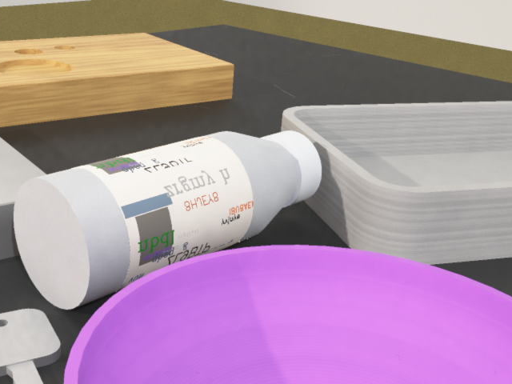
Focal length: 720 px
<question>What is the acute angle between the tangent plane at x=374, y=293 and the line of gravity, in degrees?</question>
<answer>21 degrees</answer>
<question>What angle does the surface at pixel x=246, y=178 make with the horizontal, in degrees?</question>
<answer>59 degrees</answer>
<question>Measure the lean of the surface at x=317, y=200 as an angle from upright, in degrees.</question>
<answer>0 degrees</answer>
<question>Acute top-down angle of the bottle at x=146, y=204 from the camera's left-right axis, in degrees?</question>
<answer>48 degrees</answer>
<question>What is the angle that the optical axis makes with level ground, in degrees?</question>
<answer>22 degrees</answer>
